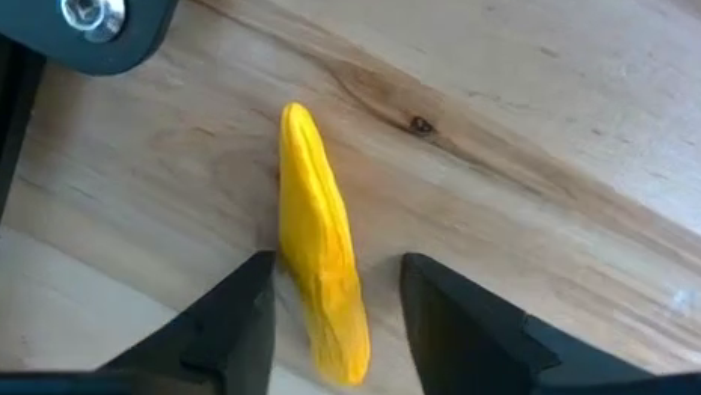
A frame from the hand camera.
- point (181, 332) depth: 6.6 centimetres
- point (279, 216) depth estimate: 10.2 centimetres
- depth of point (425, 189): 10.4 centimetres
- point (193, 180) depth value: 10.3 centimetres
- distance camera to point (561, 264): 11.1 centimetres
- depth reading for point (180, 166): 10.2 centimetres
